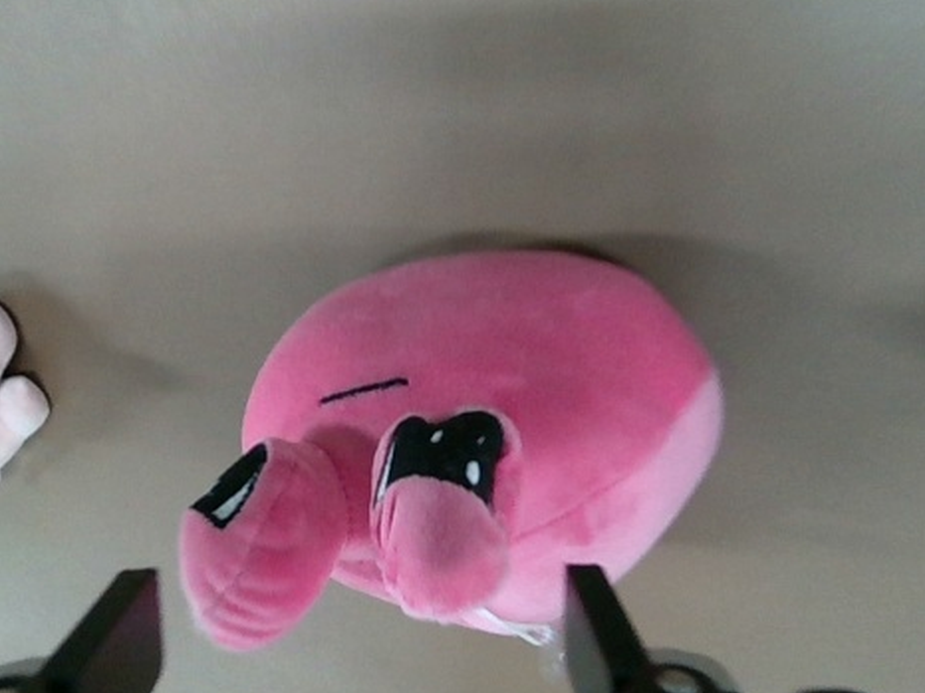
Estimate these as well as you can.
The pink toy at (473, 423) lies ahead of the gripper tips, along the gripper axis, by 5.3 cm.
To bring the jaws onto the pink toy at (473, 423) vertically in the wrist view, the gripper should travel 2.1 cm up.
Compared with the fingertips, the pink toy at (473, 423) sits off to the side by 2.8 cm to the right.
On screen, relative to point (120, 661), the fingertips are higher.
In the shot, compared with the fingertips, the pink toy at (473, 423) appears higher.
